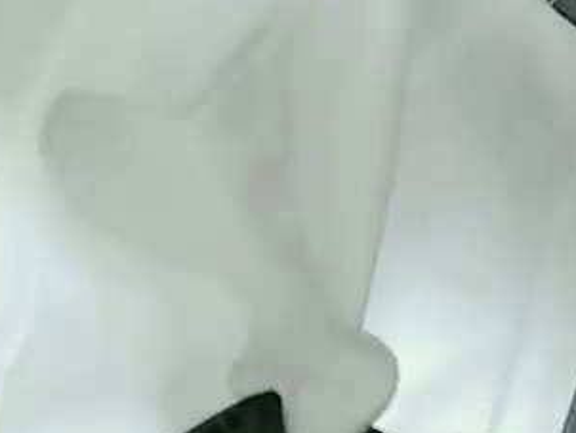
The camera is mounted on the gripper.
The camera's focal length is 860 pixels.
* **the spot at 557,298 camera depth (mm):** 176
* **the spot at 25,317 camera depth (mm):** 171
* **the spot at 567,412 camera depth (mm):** 193
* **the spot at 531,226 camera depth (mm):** 170
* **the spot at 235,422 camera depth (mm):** 121
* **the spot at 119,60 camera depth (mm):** 159
